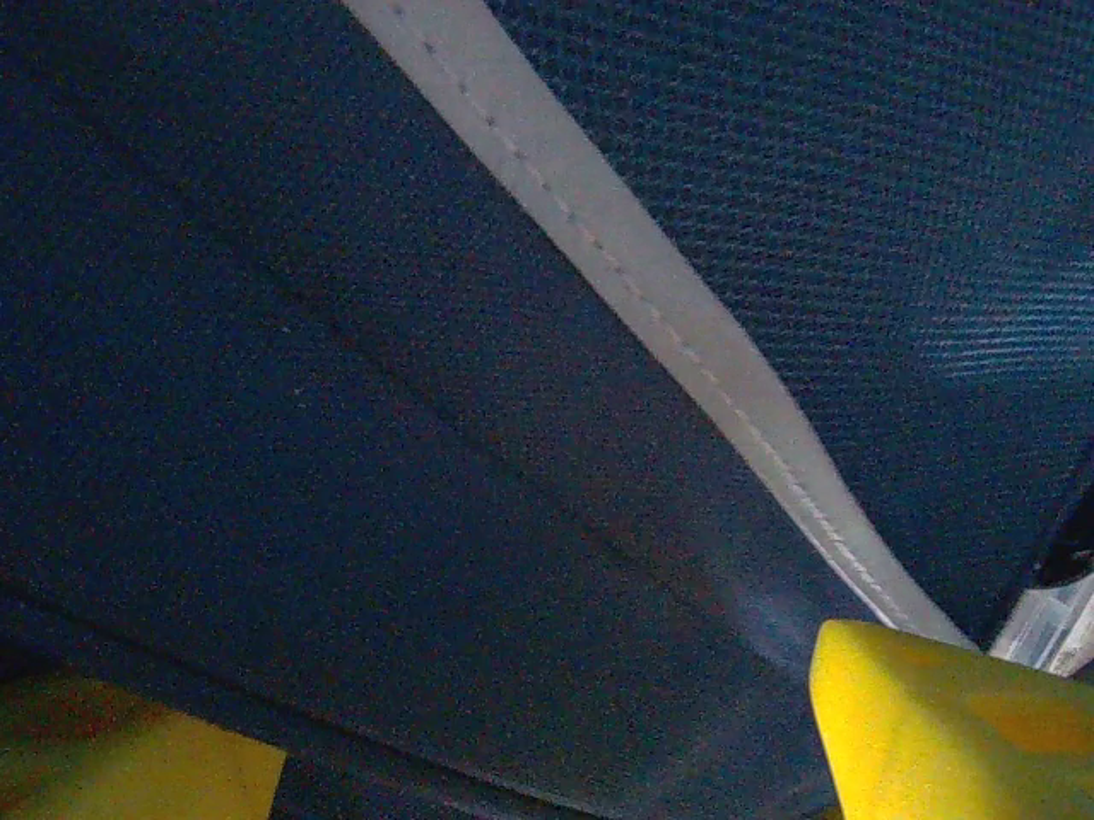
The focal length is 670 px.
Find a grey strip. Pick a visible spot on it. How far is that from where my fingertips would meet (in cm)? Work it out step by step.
Where the fingertips would meet: pixel (556, 653), depth ~ 9.3 cm
Grey strip: pixel (450, 43), depth ~ 6.4 cm
Forward = object depth - fingertip depth = 6.4 - 9.3 = -2.9 cm
Right of the fingertips ~ -1.1 cm
Down from the fingertips ~ -7.0 cm
Total distance = sqrt(forward**2 + right**2 + down**2) = sqrt((-2.9)**2 + (-1.1)**2 + (-7.0)**2) = 7.7 cm
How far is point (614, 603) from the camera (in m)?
0.097
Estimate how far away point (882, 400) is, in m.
0.104
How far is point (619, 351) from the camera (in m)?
0.083
